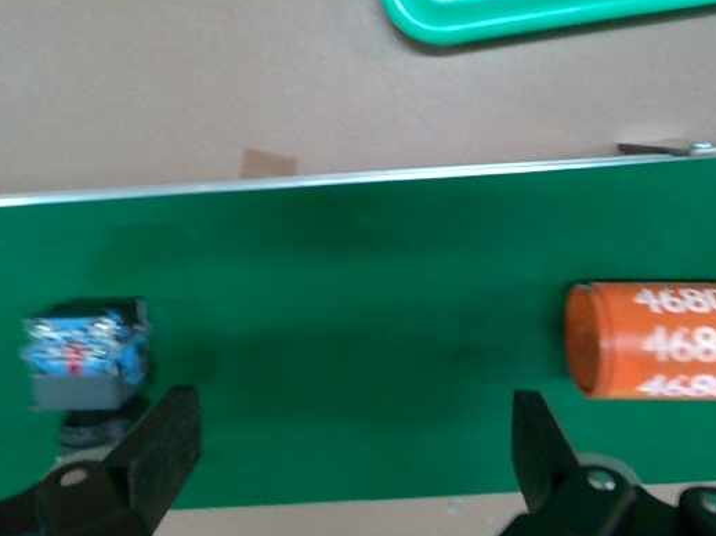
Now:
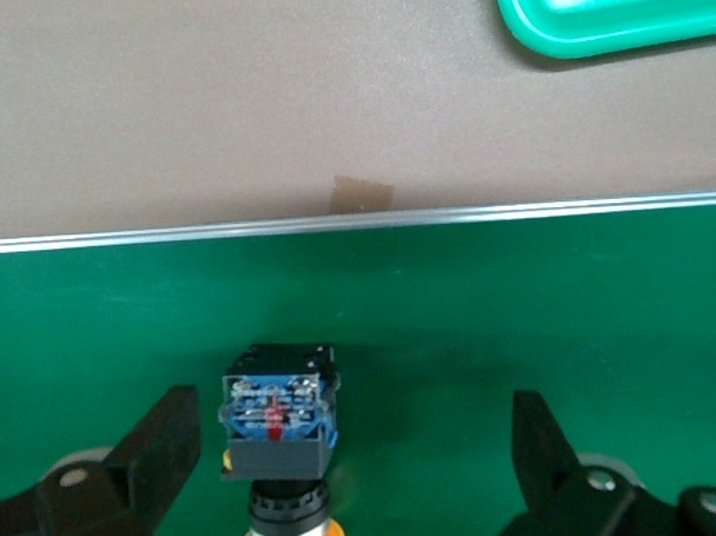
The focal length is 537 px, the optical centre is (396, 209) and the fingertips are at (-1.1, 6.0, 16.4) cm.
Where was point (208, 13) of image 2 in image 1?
out of view
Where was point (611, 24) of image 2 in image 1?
[483, 14]
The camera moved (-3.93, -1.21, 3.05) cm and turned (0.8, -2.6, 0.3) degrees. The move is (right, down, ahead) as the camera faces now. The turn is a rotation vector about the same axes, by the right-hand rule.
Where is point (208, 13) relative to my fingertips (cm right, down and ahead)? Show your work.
Same point in image 1: out of view, so can't triangulate
Estimated depth ≈ 25.2 cm
Right of the camera = (x - centre x) · depth / focal length = (208 - 396) · 25.2 / 537 = -8.8 cm
Down from the camera = (y - centre y) · depth / focal length = (13 - 209) · 25.2 / 537 = -9.2 cm
Offset = (right, down, depth) - fingertips = (-8.8, -9.2, 25.2) - (-1.1, 6.0, 16.4) = (-7.7, -15.2, 8.8) cm
Would the fingertips close on that exact spot? no
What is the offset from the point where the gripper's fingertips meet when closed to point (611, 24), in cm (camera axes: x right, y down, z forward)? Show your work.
Same point in image 1: (483, 14)
Lens distortion: small
With the camera's turn undone = (483, 14) rotated by (-0.8, 2.6, -0.3) degrees = (507, 20)
Disparity in x = 507 - 611 = -104 px
Pixels from centre = 507 - 396 = 111 px
Depth = (focal length · move right - pixels from centre · move ahead) / disparity = (537 · (-3.93) - 111 · 3.05) / (-104) = (-2110.41 - 338.55) / (-104) = -2448.96 / (-104) = 23.5 cm
Right of the camera ≈ 9.6 cm
Down from the camera ≈ -8.2 cm
Offset = (right, down, depth) - fingertips = (9.6, -8.2, 23.5) - (-1.1, 6.0, 16.4) = (10.7, -14.2, 7.1) cm
Would the fingertips close on that exact spot? no
